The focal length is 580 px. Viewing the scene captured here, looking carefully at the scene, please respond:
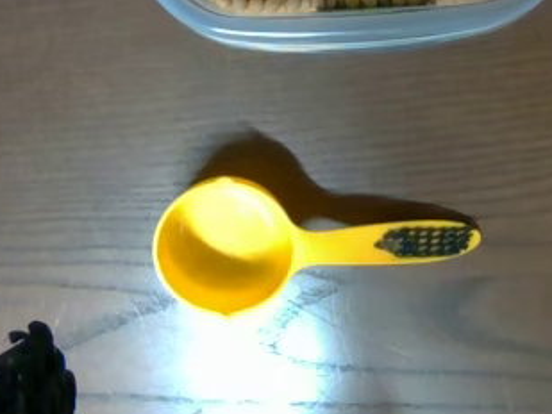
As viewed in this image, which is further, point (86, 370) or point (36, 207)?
point (86, 370)

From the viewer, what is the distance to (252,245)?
0.962 feet

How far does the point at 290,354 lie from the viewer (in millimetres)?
320

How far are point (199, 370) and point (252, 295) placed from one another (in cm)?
7.0

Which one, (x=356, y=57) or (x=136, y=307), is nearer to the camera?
(x=356, y=57)

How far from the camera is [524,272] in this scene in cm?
29.0

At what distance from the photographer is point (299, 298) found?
31.0 centimetres

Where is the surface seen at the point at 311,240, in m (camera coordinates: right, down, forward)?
(0.018, 0.015, 0.277)

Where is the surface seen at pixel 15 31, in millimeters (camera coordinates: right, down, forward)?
(-126, -87, 291)

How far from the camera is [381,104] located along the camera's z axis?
0.908 ft

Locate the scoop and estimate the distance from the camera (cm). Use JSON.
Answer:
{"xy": [229, 247], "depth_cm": 29.4}

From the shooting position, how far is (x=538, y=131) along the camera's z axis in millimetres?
270

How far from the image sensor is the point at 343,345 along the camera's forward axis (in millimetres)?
314

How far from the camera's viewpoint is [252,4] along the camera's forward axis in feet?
0.73

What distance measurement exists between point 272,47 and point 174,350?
187 mm

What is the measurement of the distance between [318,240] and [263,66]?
3.45 inches

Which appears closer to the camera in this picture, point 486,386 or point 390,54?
point 390,54

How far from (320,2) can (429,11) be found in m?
0.05
